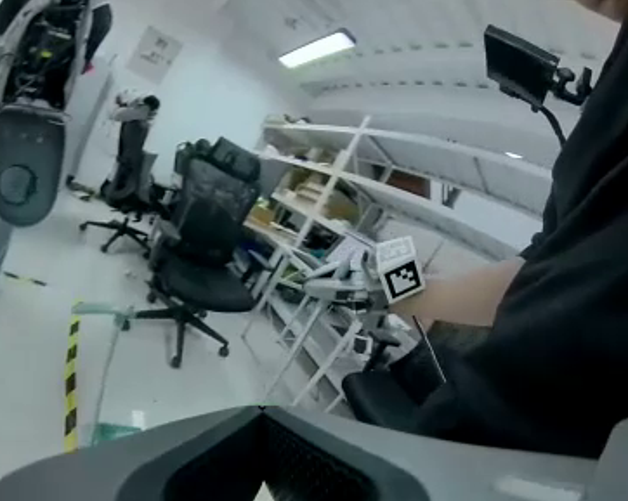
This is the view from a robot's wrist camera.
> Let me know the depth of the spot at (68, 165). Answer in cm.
204.2 cm
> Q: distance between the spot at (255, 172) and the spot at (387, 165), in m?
1.654 m
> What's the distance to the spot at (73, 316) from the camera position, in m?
0.963 m
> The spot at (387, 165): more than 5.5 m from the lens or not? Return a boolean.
false
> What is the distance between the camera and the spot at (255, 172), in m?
1.596 m
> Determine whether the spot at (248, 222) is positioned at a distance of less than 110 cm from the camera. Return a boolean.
false
